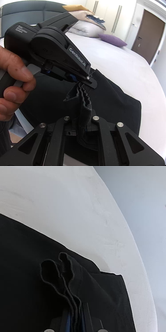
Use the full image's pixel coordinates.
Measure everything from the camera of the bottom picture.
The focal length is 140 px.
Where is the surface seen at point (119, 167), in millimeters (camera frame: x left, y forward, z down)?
(-571, 1812, -1293)

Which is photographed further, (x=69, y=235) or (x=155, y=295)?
(x=155, y=295)

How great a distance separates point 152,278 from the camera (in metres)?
1.13

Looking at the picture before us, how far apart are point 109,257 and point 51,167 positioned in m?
0.32

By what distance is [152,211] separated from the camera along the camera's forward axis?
129.4 centimetres

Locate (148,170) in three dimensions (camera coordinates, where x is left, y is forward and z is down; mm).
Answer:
(-851, 1440, -1066)

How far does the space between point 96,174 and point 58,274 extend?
85.8cm

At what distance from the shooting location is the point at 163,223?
3.867ft

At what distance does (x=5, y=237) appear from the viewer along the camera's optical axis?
13.0 cm

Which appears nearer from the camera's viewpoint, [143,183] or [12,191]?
[12,191]

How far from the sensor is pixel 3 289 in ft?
0.33

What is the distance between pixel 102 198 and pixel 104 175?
1.79m

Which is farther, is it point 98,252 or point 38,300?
point 98,252

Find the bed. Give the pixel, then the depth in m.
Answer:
(8, 172), 0.211 m

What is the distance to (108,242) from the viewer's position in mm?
358

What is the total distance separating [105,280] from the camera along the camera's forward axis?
205 millimetres

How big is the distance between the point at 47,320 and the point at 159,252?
127.6 cm

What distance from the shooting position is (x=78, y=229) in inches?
10.95
